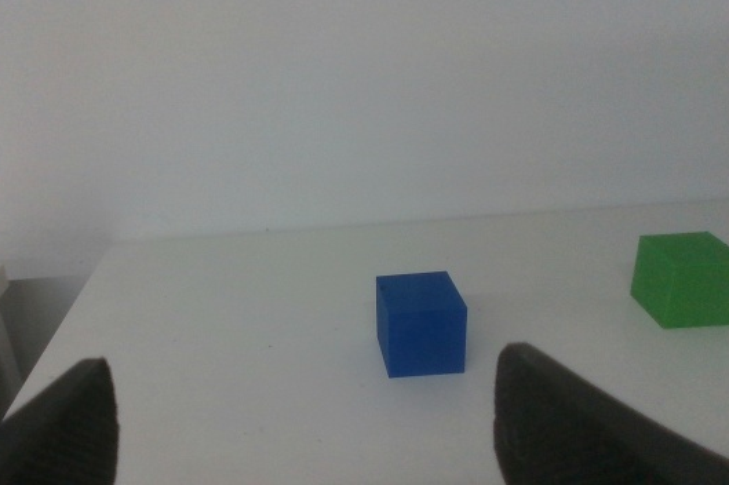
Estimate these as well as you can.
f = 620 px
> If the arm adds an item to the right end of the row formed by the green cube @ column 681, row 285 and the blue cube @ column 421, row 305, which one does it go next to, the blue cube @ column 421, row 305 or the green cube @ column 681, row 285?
the green cube
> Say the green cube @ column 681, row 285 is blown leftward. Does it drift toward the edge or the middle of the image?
the middle
